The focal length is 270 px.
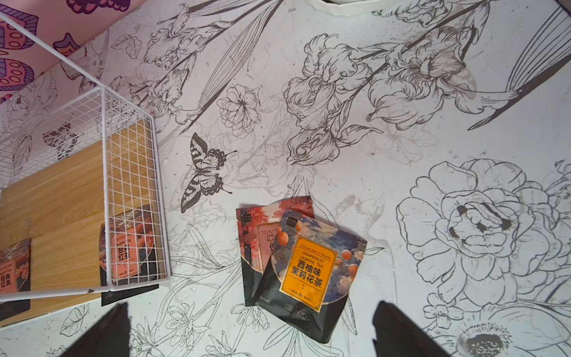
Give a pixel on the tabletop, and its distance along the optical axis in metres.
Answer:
[453,121], 0.257 metres

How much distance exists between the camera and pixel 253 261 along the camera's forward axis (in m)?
0.267

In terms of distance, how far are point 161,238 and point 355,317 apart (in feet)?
0.703

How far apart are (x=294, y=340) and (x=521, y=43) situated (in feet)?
1.036

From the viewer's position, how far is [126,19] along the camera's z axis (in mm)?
397

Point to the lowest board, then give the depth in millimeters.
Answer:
[64,203], 333 millimeters

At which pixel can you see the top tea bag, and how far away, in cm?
[308, 274], 24.8 cm

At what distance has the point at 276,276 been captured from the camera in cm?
25.3

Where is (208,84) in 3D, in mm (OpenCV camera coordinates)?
(-100, -113, 330)

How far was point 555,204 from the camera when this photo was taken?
22.9cm

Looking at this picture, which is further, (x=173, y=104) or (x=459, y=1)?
(x=173, y=104)

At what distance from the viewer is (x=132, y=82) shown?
14.35 inches

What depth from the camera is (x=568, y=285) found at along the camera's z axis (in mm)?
218

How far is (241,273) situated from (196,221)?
0.247ft

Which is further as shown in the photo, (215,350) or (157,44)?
(157,44)

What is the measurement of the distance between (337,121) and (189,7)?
0.899 feet

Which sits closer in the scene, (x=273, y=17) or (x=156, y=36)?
(x=273, y=17)

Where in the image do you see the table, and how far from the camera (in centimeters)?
(412, 121), 26.4 centimeters

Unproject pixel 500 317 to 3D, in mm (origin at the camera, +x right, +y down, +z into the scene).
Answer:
(156, 95, 222)

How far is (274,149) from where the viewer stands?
11.45 inches

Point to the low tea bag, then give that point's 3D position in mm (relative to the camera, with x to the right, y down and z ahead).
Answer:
[8, 277], at (-378, 127, 321)

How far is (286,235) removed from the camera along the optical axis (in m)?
0.261
